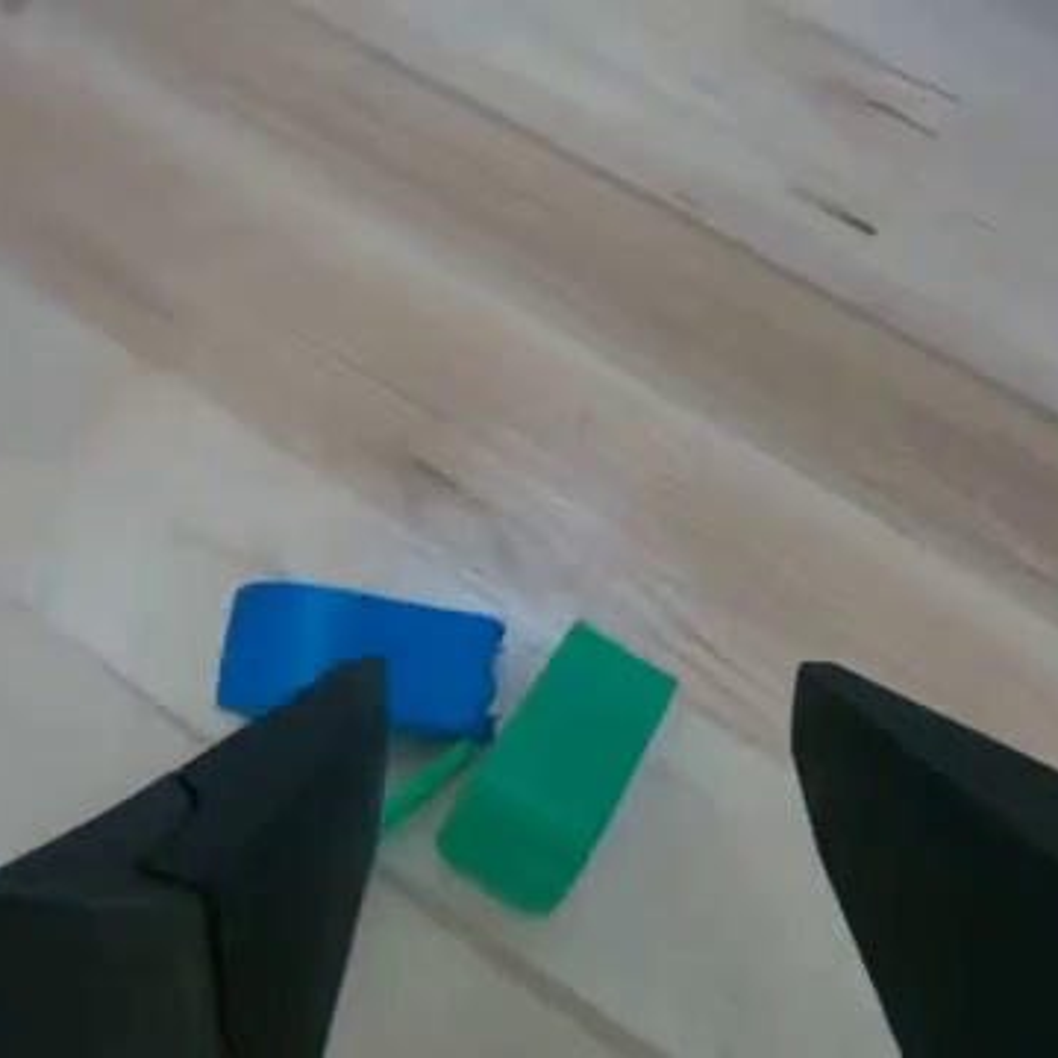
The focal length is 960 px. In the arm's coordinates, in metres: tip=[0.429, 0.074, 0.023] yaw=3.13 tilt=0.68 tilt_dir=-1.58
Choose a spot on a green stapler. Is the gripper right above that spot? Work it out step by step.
Green stapler: at (556, 762)
Where the gripper would land: (585, 716)
Offset right in the image ≈ -0.004 m
Offset up in the image ≈ -0.006 m
Image right, in the arm's axes = (cos(yaw), sin(yaw)) = (cos(3.13), sin(3.13)) = (-1.000, 0.012)
Image up, in the arm's axes = (-sin(yaw), cos(yaw)) = (-0.012, -1.000)
Move = offset right · image right + offset up · image up = -0.004 · (-1.000, 0.012) + (-0.006) · (-0.012, -1.000) = (0.004, 0.006) m
New position = tip + move = (0.429, 0.074) + (0.004, 0.006) = (0.433, 0.080) m
Distance to move = √(0.004² + 0.006²) = 0.007 m
Lined up (within 0.02 m)? 0.007 < 0.02, so yes
